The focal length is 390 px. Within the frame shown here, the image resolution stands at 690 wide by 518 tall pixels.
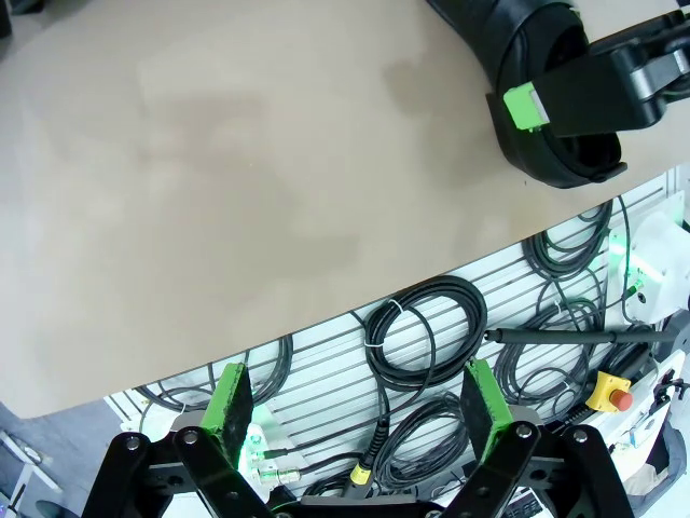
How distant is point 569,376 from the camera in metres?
0.641

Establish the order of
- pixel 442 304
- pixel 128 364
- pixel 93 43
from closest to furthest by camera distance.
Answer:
pixel 93 43
pixel 128 364
pixel 442 304

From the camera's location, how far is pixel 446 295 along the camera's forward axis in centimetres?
50.6

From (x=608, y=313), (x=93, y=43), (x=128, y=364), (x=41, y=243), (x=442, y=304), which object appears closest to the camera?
(x=93, y=43)

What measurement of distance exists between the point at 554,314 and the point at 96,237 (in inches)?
24.29

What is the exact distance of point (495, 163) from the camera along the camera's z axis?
295mm

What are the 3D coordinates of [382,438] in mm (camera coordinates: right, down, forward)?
(57, 269, 556)

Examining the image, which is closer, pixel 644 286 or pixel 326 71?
pixel 326 71

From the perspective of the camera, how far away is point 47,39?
7.35 inches

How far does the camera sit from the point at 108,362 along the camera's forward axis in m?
0.300

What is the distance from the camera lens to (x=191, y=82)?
0.229 meters

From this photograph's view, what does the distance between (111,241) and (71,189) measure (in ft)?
0.171

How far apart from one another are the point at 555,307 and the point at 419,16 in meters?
0.492

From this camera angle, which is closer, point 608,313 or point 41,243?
point 41,243

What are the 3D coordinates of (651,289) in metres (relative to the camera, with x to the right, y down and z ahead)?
(0.511, 0.044, 0.505)

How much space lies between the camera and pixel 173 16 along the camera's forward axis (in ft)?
0.678

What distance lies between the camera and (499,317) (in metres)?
0.553

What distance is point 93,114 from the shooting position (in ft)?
0.725

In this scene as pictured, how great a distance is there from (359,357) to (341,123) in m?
0.349

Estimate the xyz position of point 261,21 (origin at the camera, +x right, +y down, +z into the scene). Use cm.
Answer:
(-5.6, -16.1, 22.1)

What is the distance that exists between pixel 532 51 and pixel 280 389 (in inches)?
19.53

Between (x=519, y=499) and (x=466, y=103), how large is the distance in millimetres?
751

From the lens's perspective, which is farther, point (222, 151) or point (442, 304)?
point (442, 304)
